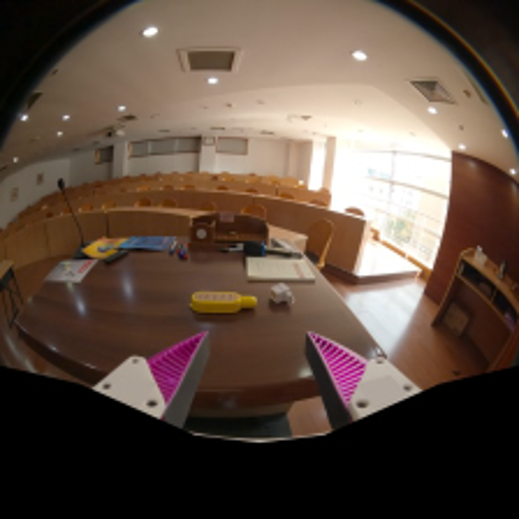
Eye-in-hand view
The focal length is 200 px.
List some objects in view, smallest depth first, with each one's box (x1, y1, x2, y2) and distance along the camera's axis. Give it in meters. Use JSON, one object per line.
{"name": "yellow bottle", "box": [190, 292, 257, 313], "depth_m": 0.524}
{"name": "open notebook", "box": [246, 257, 315, 280], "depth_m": 0.795}
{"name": "yellow book", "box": [81, 239, 127, 260], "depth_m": 0.816}
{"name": "blue book", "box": [118, 236, 174, 250], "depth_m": 0.948}
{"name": "wooden desk organizer", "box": [190, 213, 269, 246], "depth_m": 0.982}
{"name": "wooden chair", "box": [306, 220, 334, 269], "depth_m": 2.372}
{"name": "wooden chair", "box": [241, 202, 266, 220], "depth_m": 3.040}

